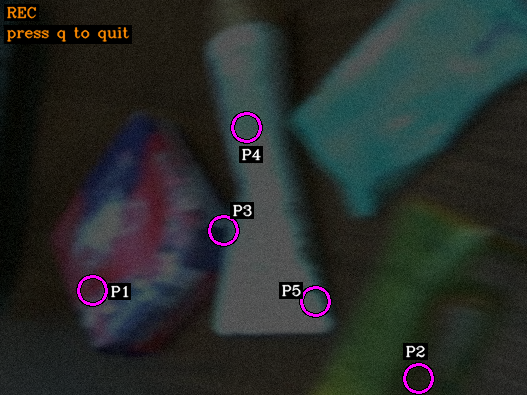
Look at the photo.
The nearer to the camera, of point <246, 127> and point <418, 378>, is point <418, 378>.
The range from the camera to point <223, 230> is 39.0 cm.
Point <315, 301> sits 35.5 cm from the camera.
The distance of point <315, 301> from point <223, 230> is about 7.5 cm.
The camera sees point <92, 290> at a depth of 42.3 cm.
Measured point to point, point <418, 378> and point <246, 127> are 17.7 cm apart.
